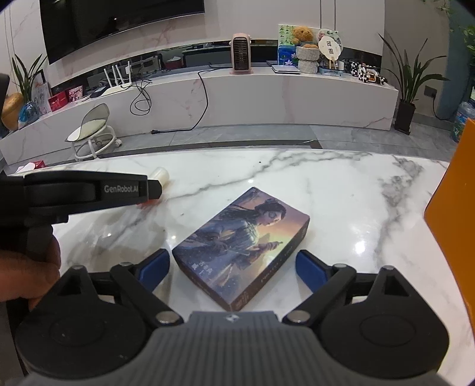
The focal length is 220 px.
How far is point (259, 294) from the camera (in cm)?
14.3
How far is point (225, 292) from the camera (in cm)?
12.2
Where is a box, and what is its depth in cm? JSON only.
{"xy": [233, 255], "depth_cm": 14.0}
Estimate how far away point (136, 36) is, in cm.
106.0
